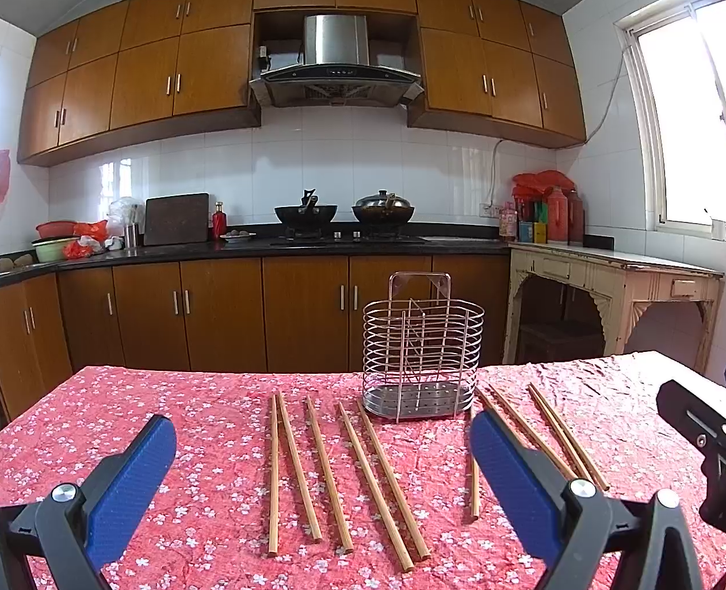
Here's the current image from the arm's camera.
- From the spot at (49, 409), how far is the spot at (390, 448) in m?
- ~0.460m.
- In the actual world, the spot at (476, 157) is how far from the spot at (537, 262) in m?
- ~1.036m.
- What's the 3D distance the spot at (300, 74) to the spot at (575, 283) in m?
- ~1.487m.
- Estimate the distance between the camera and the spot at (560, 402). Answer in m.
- ~0.445m.
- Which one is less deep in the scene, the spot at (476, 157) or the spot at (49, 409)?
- The spot at (49, 409).
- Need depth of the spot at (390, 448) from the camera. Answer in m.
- ~0.353m.
